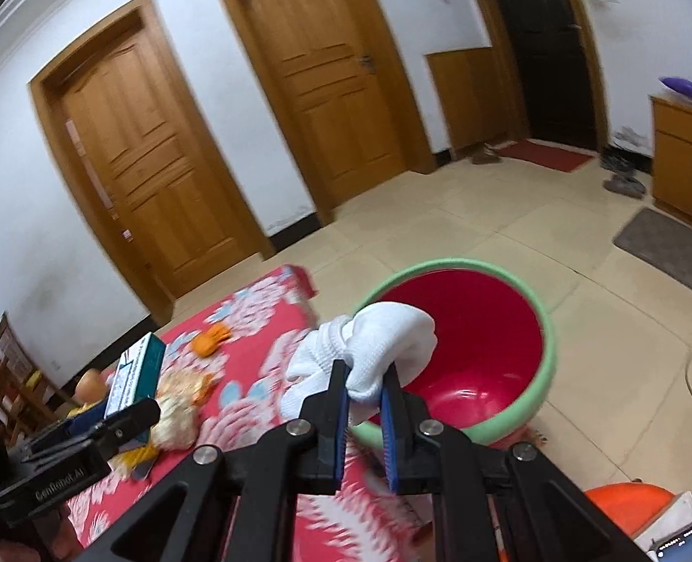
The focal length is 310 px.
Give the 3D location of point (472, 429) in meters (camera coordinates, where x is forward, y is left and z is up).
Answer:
(0.197, -0.094, -0.112)

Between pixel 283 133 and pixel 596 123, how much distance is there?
2150 millimetres

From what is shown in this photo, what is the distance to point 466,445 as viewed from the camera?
0.216 feet

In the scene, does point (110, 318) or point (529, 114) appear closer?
point (110, 318)

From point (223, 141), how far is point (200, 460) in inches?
73.36

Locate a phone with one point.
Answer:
[680, 551]

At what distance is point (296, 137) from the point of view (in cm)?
172.6

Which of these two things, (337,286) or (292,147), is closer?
(337,286)

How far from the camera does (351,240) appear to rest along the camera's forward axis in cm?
173.9

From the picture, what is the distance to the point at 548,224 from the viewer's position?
3.888 feet

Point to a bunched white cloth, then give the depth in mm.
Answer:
[380,339], 115 mm

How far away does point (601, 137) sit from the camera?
139.3 cm

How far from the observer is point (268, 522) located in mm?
43

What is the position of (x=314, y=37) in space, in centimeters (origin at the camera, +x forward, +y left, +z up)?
(161.9, 24.2, 168.8)

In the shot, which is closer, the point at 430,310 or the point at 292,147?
the point at 430,310

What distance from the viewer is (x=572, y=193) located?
51.18 inches

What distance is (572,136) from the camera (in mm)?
1741

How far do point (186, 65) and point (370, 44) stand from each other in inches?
49.59

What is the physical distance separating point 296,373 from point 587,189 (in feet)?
6.16

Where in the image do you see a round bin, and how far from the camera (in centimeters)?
(550, 344), 22.8 centimeters
